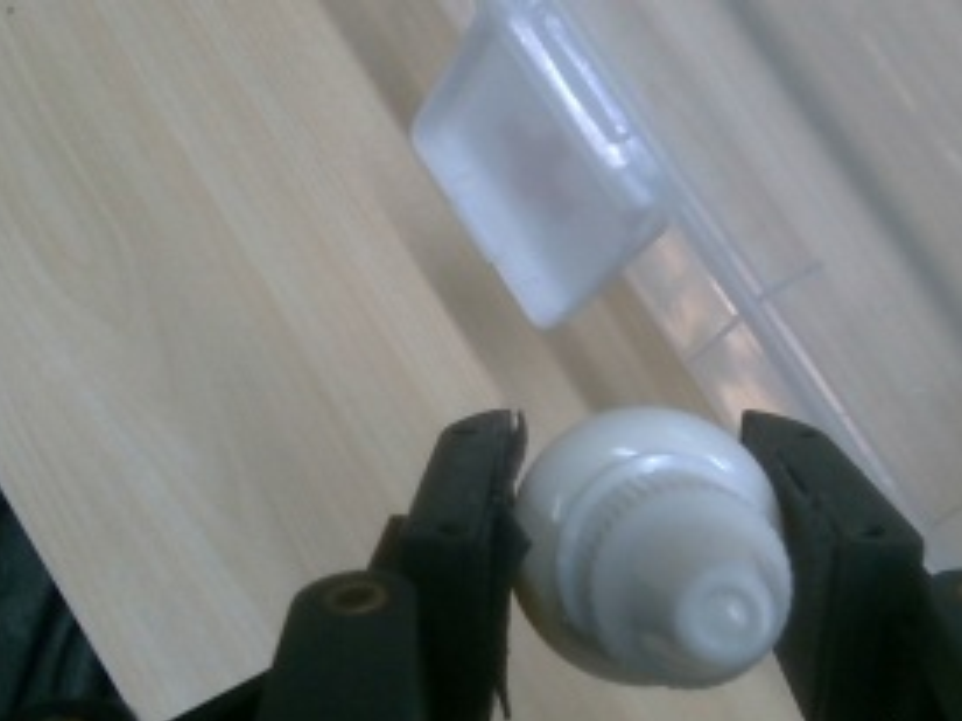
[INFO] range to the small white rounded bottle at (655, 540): 7.1 centimeters
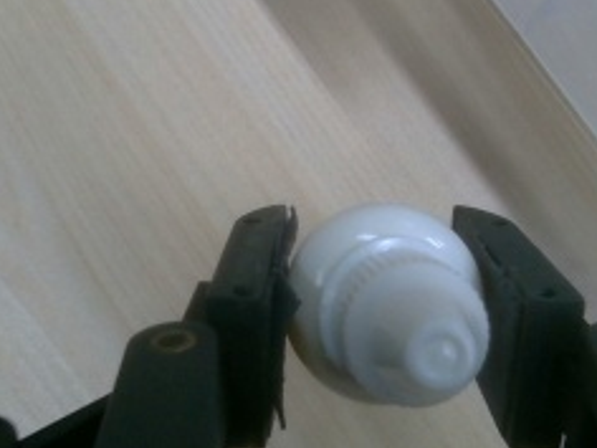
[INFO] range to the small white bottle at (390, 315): 7.0 centimeters
